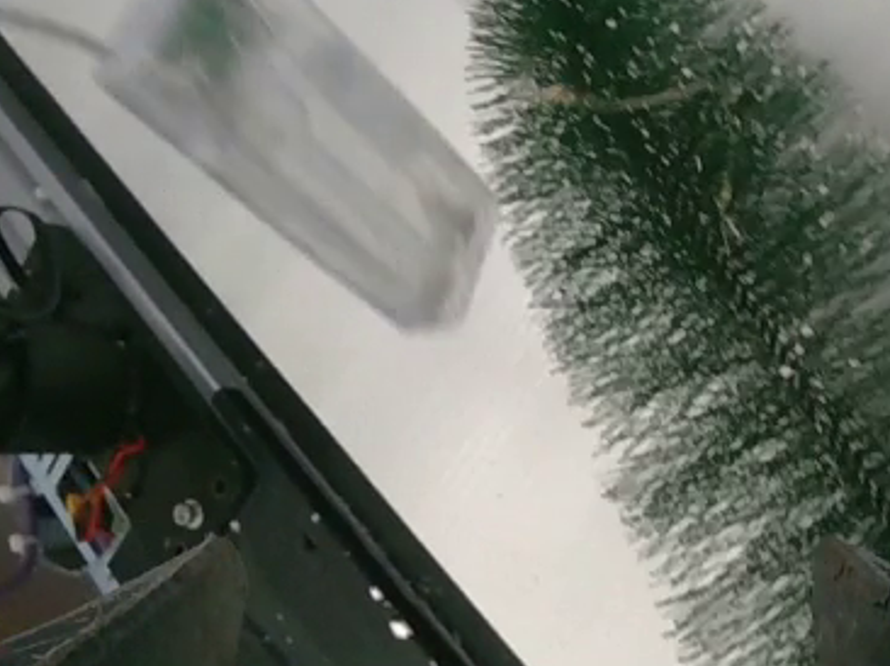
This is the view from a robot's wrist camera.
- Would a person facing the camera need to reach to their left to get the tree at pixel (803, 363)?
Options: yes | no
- yes
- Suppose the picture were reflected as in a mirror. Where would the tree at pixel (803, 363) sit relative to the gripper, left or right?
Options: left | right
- left
